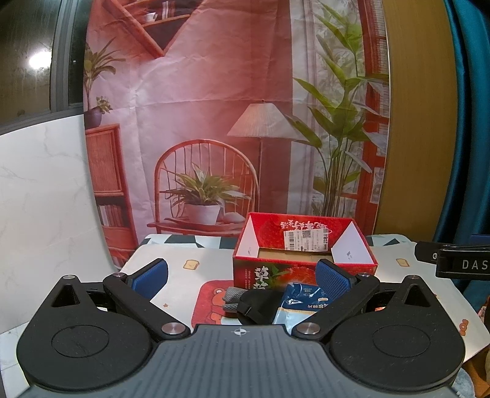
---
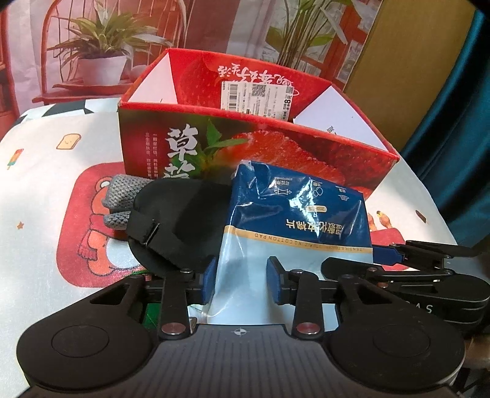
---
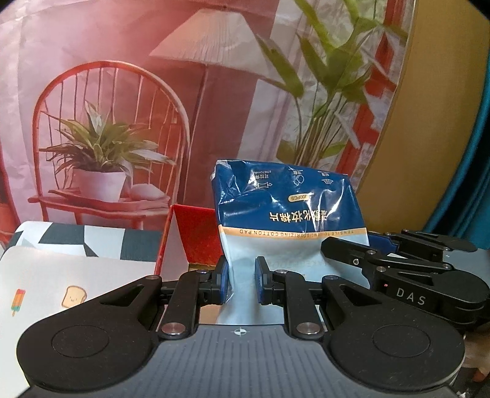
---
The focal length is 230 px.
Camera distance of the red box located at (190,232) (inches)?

13.4 in.

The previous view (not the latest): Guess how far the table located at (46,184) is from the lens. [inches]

9.2 in.

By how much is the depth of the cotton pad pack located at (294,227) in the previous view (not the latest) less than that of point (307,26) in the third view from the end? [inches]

16.8 in.

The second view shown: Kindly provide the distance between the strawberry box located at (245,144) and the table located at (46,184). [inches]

11.0 in.

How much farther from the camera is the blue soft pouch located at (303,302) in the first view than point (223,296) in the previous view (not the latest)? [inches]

9.5 in.

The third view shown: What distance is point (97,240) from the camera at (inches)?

15.0 in.

